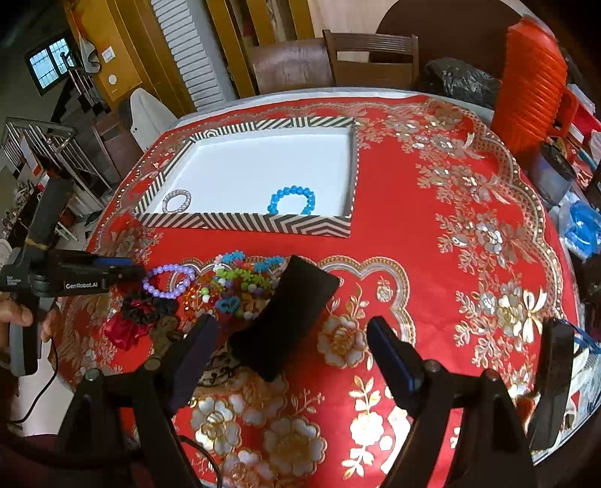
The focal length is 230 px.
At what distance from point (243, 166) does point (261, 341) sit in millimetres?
282

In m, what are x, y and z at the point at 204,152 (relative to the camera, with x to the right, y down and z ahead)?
(-0.176, -0.214, 0.413)

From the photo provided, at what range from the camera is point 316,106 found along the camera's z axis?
0.441m

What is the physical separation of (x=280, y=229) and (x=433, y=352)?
0.207 meters

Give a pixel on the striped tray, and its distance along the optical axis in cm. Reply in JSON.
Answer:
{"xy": [246, 222], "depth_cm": 25.8}

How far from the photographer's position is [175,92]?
890 mm

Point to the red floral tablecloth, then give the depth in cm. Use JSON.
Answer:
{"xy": [432, 233], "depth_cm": 23.0}

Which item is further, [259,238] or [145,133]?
[145,133]

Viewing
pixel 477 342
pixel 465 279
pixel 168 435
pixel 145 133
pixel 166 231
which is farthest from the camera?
pixel 145 133

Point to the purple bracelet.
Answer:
[169,282]

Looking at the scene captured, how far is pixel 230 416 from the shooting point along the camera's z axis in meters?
0.172

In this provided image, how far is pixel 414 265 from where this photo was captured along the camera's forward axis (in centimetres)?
21.6

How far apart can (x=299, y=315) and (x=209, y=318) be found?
0.098 m

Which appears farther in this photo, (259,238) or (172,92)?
(172,92)

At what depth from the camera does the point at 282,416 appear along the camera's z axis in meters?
0.167

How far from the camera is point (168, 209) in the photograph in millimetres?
336

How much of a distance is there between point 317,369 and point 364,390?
4.7 centimetres

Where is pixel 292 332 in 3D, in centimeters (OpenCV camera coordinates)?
(0.1, 6.2, 18.3)

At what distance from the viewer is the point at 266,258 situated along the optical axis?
0.252 meters

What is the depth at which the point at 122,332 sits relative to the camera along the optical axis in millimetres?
205
